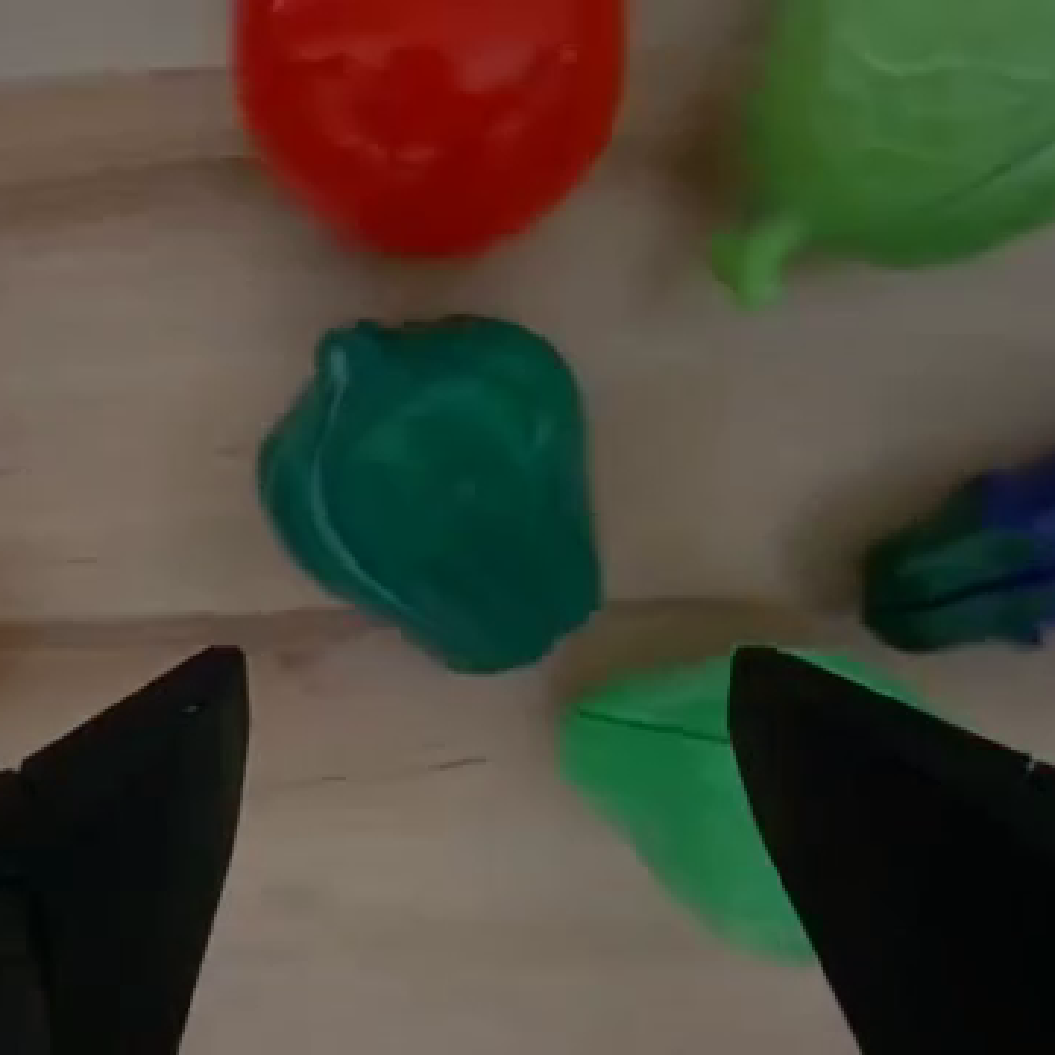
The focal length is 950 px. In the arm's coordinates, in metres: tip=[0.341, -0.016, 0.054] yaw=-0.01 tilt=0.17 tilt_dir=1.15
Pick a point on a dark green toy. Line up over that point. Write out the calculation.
Dark green toy: at (438, 482)
Where the gripper would land: (464, 628)
Offset right in the image ≈ -0.004 m
Offset up in the image ≈ 0.022 m
Image right, in the arm's axes = (cos(yaw), sin(yaw)) = (cos(-0.01), sin(-0.01)) = (1.000, -0.010)
Image up, in the arm's axes = (-sin(yaw), cos(yaw)) = (0.010, 1.000)
Move = offset right * image right + offset up * image up = -0.004 * (1.000, -0.010) + 0.022 * (0.010, 1.000) = (-0.004, 0.022) m
Target = tip + move = (0.341, -0.016) + (-0.004, 0.022) = (0.337, 0.006) m
Distance to move = sqrt((-0.004)^2 + 0.022^2) = 0.022 m
Lined up before the move (within 0.02 m)? 0.022 >= 0.02, so no
